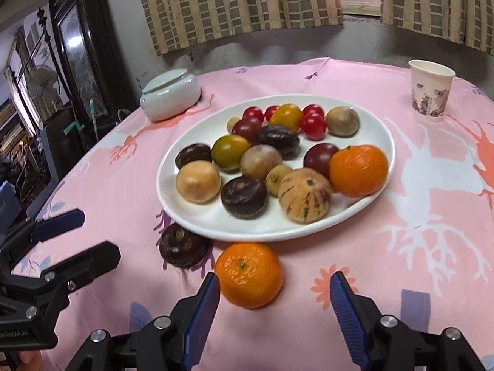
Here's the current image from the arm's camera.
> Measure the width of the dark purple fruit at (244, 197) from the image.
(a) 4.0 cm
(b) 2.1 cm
(a)
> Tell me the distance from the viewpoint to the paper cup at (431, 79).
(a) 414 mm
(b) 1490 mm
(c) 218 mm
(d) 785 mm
(c)
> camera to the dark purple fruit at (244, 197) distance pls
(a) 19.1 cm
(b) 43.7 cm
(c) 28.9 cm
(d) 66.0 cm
(a)
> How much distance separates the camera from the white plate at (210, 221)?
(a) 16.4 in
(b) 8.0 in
(b)
